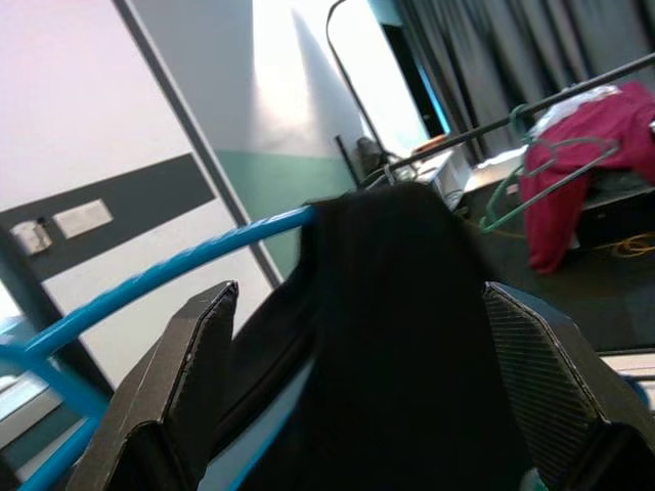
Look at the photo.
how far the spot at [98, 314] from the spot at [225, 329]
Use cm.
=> 7.7
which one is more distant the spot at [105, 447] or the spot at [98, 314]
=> spot at [98, 314]
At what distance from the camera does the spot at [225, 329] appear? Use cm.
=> 9.4
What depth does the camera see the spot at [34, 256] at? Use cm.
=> 103.8
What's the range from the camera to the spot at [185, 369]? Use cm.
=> 7.4
